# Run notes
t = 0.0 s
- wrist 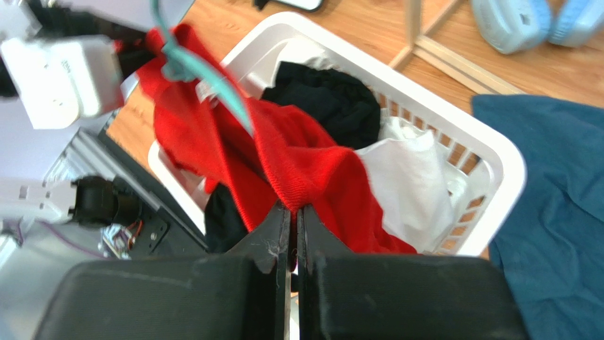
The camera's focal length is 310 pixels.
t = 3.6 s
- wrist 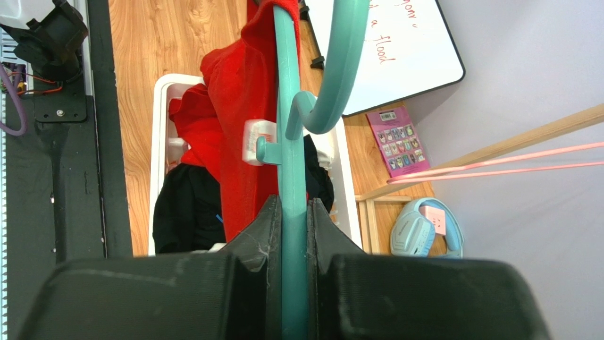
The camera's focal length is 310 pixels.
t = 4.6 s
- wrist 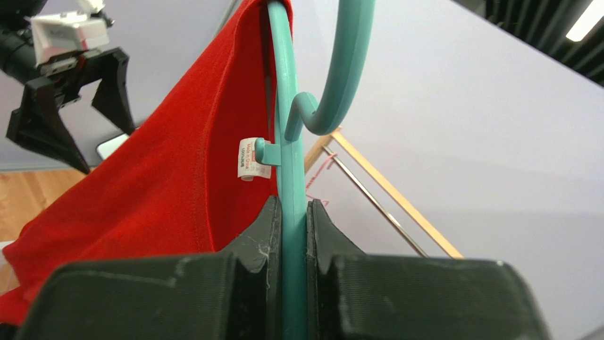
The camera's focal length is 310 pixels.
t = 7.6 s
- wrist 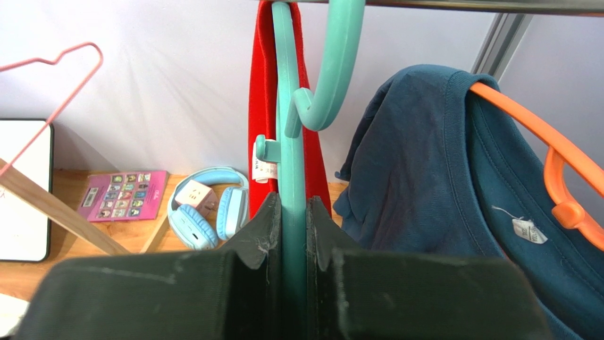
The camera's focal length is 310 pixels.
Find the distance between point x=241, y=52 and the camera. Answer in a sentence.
The depth of point x=241, y=52 is 470 mm.
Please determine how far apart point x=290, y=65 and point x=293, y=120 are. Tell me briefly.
Straight-line distance, point x=290, y=65 to point x=293, y=120: 32 mm.
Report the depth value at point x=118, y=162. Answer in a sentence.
From the lens, point x=118, y=162 is about 754 mm away.
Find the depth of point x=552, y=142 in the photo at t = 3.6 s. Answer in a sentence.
The distance from the camera to point x=552, y=142 in the photo at t = 3.6 s comes out to 554 mm.
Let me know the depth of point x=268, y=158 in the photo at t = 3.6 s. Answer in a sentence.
Point x=268, y=158 in the photo at t = 3.6 s is at a depth of 133 mm.
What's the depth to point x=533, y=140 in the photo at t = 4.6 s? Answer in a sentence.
Relative to the camera, point x=533, y=140 in the photo at t = 4.6 s sits at a depth of 639 mm.
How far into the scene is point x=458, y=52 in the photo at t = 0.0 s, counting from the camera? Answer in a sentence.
From the lens, point x=458, y=52 in the photo at t = 0.0 s is about 495 mm away.
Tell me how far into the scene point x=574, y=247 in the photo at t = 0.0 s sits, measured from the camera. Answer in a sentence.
Point x=574, y=247 in the photo at t = 0.0 s has a depth from the camera of 365 mm.
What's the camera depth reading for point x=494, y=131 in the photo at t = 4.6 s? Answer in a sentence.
Point x=494, y=131 in the photo at t = 4.6 s appears at a camera distance of 673 mm.
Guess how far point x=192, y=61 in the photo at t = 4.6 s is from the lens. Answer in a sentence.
By my estimate, point x=192, y=61 in the photo at t = 4.6 s is 1016 mm from the camera.
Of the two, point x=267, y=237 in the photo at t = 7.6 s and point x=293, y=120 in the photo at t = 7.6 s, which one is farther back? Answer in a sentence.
Measured from the camera, the farther of point x=267, y=237 in the photo at t = 7.6 s and point x=293, y=120 in the photo at t = 7.6 s is point x=293, y=120 in the photo at t = 7.6 s.
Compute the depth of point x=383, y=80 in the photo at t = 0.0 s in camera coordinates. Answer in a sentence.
The distance from the camera to point x=383, y=80 in the photo at t = 0.0 s comes out to 375 mm.
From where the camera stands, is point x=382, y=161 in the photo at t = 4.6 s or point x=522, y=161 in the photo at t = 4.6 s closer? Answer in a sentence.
For point x=382, y=161 in the photo at t = 4.6 s versus point x=522, y=161 in the photo at t = 4.6 s, closer to the camera is point x=522, y=161 in the photo at t = 4.6 s.
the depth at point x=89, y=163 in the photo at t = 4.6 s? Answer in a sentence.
The distance from the camera to point x=89, y=163 in the photo at t = 4.6 s is 976 mm.
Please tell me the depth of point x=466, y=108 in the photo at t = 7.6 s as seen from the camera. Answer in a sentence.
The camera is separated from point x=466, y=108 in the photo at t = 7.6 s by 211 mm.
